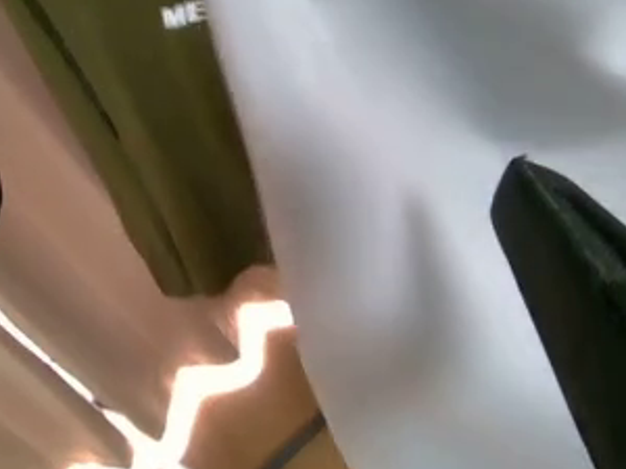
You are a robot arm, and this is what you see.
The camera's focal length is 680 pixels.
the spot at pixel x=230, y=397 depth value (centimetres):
116.6
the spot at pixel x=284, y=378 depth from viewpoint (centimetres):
116.7
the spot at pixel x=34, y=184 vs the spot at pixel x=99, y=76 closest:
spot at pixel x=99, y=76
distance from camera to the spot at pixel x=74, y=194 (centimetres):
79.6
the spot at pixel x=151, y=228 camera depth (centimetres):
71.1
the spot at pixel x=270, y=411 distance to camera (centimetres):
113.8
